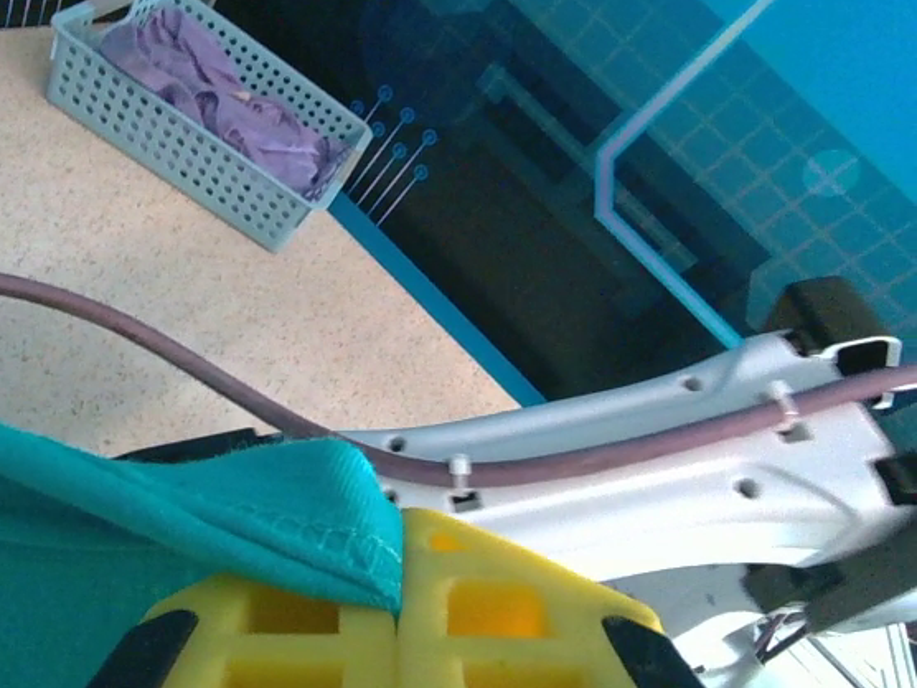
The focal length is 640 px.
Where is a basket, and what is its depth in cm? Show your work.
Position in the image: (131, 117)
Edge pixels: (66, 10), (334, 197)
Apparent size = √((334 - 66)² + (197 - 10)²) = 327 px
Physical size ≈ 29.5 cm
Distance from the camera = focal length · physical size / apparent size = 640 · 29.5 / 327 = 57.7 cm
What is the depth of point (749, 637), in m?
0.693
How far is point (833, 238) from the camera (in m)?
0.587
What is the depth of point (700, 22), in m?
0.570
